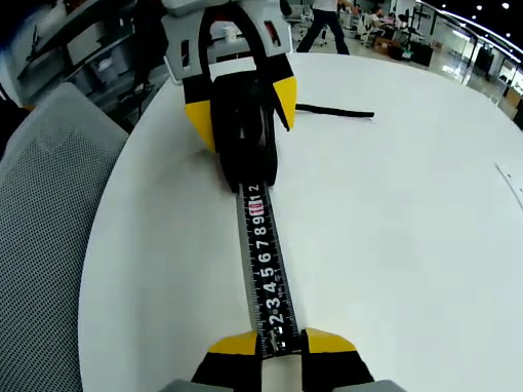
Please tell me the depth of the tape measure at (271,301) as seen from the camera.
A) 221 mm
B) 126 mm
B)
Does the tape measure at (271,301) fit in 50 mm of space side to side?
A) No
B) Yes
B)
